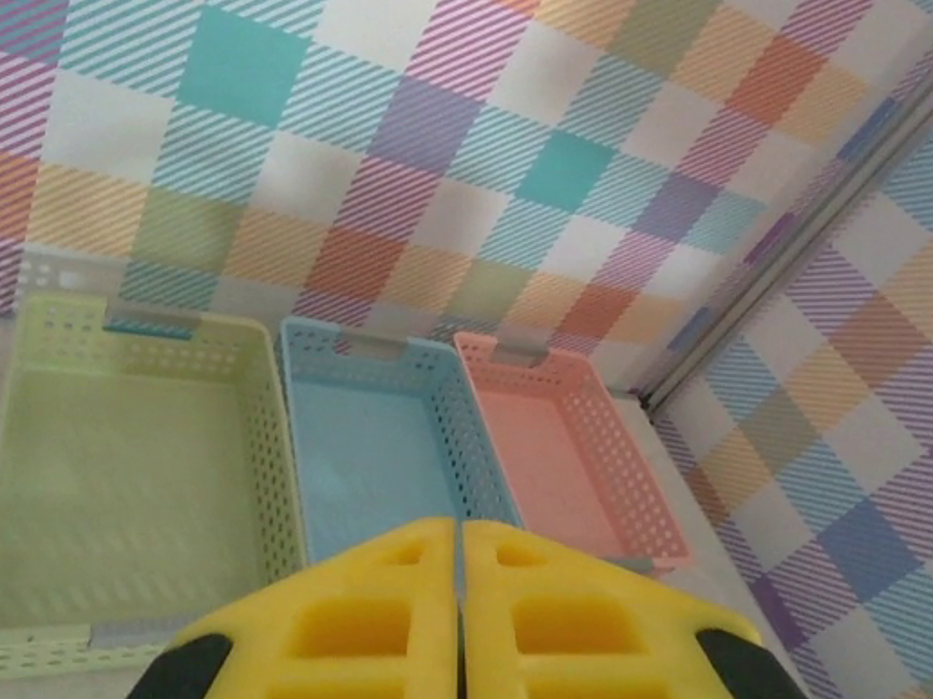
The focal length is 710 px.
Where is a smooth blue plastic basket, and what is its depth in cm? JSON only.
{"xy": [389, 439], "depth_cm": 75.8}
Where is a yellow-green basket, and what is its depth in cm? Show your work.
Pixel: (141, 503)
Opposite edges: (122, 665), (175, 323)
Size in pixels = √((175 - 122)² + (665 - 323)²) = 346 px
Physical size ≈ 28.5 cm
Depth = focal length × physical size / size in pixels = 710 × 28.5 / 346 = 58.5 cm
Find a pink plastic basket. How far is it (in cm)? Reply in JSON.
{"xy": [579, 475], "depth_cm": 86.0}
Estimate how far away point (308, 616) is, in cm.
6.9
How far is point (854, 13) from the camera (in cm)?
73.2
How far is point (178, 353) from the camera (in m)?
0.666
